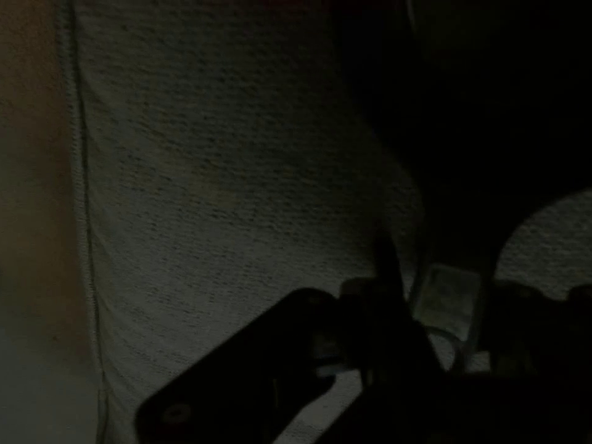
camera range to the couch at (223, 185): 0.168 m
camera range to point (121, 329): 0.270 m
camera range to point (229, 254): 0.191 m
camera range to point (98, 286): 0.269 m
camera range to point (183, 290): 0.217 m
